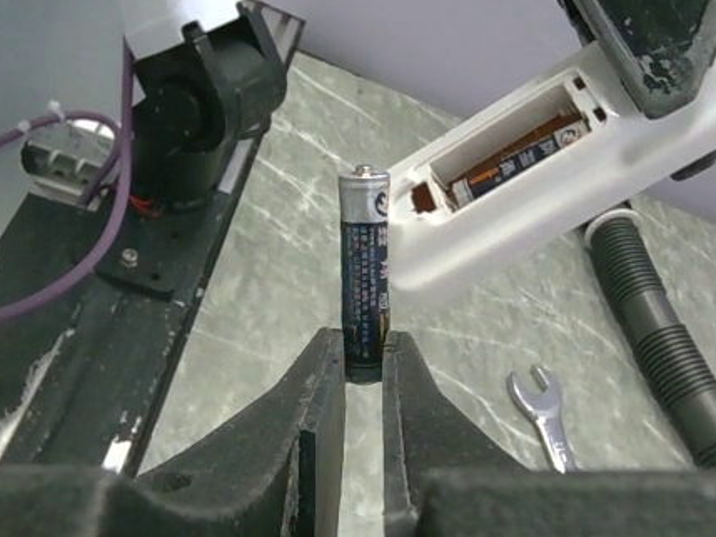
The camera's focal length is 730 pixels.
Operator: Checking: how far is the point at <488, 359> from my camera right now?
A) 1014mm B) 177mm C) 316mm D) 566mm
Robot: D) 566mm
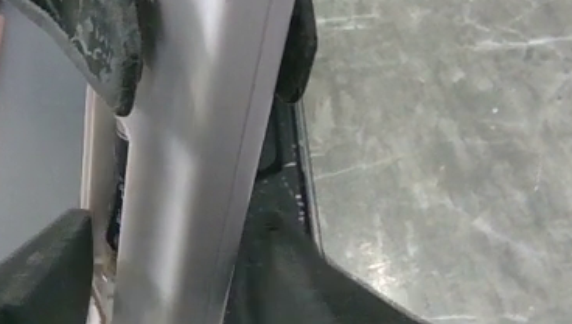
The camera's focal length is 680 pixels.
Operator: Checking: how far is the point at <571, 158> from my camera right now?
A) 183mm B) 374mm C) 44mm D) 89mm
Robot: B) 374mm
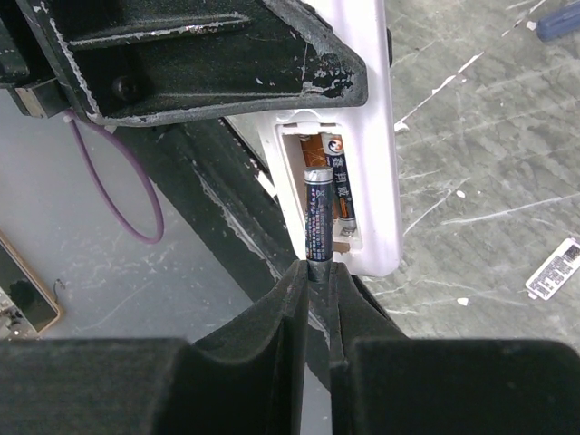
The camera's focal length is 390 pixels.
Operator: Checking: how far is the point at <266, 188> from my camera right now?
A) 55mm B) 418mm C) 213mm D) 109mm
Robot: B) 418mm
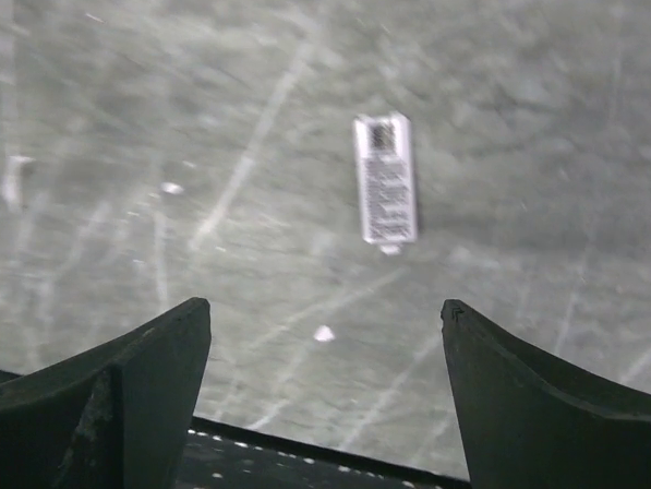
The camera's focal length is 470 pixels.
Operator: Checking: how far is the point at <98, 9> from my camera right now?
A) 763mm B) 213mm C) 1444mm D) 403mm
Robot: B) 213mm
